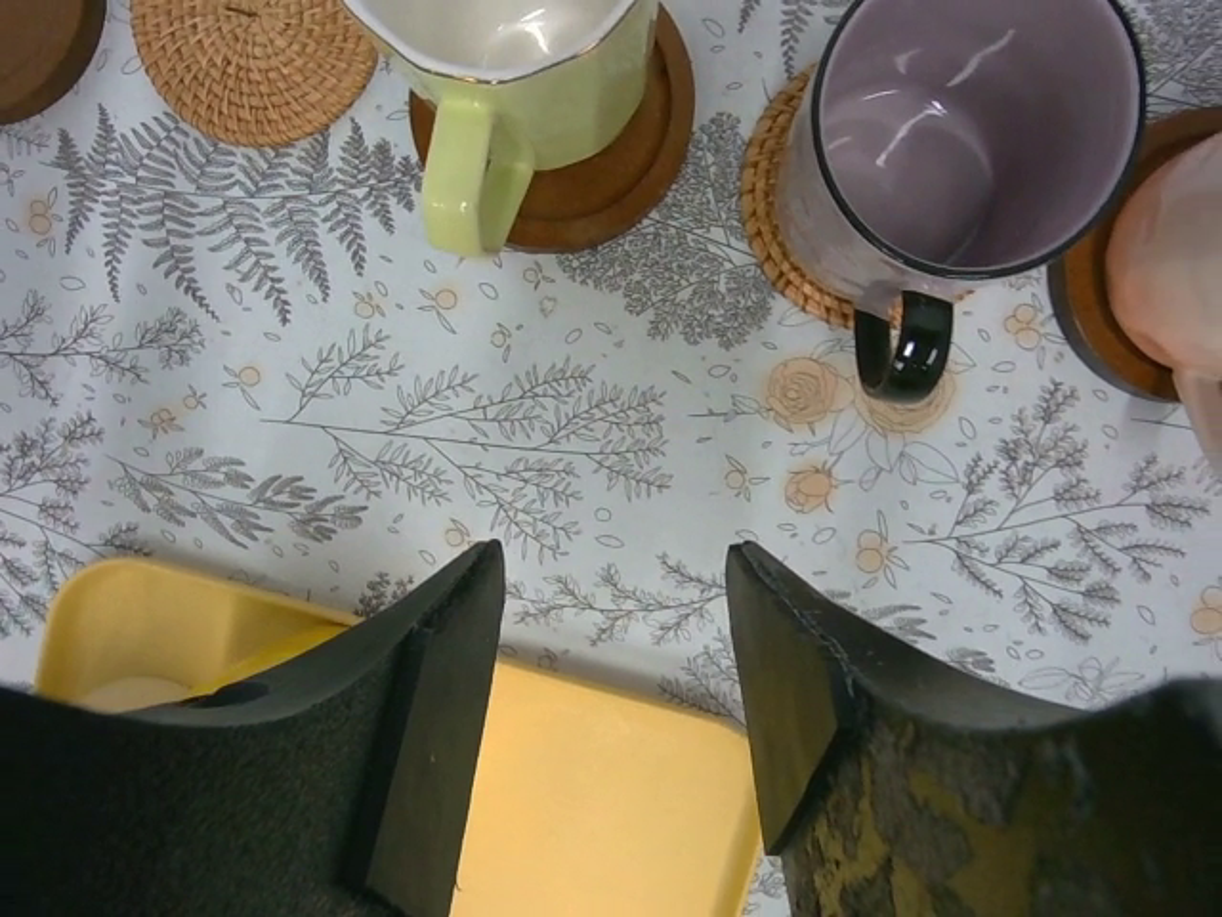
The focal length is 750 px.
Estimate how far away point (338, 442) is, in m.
0.31
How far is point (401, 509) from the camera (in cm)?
30.8
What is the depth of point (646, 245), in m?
0.29
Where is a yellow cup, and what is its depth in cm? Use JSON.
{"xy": [531, 85], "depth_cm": 18.1}
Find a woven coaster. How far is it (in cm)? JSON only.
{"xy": [256, 71], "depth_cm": 28.9}
